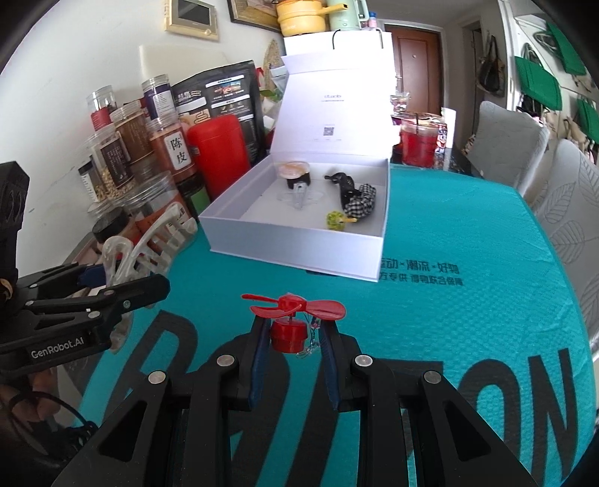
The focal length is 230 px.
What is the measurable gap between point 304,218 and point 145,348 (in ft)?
0.89

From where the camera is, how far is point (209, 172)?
14.71 inches

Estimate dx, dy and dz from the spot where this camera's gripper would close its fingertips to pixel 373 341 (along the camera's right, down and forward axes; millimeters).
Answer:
(69, 39, 57)

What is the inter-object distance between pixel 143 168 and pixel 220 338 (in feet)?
1.01

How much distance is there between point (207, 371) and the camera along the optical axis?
0.233ft

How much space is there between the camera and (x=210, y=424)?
0.158 feet

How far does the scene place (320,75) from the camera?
383 millimetres

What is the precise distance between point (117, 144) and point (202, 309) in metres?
0.29

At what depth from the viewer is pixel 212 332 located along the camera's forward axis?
0.707ft

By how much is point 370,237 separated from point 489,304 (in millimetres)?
162

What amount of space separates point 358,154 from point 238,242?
0.816 feet

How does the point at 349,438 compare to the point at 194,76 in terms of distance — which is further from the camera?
the point at 194,76

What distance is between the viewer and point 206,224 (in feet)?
0.90

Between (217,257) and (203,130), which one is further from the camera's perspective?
(203,130)

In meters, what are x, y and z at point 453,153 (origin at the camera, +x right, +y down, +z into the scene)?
(0.479, -0.306, 0.521)

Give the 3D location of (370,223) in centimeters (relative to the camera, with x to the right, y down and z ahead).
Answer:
(10.5, -4.5, 30.1)

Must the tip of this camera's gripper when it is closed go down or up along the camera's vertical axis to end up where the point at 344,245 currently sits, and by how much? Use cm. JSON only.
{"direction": "up", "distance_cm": 4.6}

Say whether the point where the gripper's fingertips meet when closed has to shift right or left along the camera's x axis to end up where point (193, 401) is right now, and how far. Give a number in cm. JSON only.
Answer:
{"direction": "left", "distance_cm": 3.2}

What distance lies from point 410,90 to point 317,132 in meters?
3.77

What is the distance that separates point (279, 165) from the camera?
42.4cm

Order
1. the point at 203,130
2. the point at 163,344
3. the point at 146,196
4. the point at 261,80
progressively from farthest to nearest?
the point at 261,80 > the point at 203,130 > the point at 146,196 > the point at 163,344

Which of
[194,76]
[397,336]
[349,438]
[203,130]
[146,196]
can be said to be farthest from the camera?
[194,76]

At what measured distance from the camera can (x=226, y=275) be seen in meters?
0.27

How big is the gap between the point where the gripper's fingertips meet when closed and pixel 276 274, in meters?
0.14

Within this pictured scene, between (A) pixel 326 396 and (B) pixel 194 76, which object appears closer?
(A) pixel 326 396

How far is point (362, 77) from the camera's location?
13.74 inches

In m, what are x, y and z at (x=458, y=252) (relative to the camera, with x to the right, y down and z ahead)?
(0.211, -0.004, 0.242)
